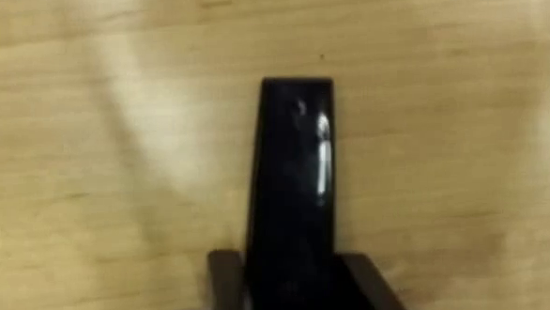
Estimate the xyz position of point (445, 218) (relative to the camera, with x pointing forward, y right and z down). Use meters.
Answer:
(0.173, 0.040, 0.016)

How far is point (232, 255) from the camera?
0.526ft

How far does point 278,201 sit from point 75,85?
56 mm

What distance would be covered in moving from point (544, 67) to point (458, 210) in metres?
0.037

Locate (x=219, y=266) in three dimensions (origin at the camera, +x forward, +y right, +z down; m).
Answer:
(0.154, -0.013, 0.025)

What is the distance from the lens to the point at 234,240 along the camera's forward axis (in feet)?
0.562

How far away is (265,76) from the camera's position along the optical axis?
165 mm

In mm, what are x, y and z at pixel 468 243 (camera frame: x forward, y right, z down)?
(174, 46, 22)

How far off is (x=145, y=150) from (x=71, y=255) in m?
0.034

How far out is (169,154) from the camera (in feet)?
0.548

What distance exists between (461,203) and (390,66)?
3.7cm

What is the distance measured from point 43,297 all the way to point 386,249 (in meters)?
0.088

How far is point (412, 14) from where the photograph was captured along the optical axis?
0.165m

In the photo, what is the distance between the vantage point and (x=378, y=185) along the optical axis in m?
0.171

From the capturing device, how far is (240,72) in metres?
0.165

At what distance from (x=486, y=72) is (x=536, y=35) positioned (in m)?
0.013

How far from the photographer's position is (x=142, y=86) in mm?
164

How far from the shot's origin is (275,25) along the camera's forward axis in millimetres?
163
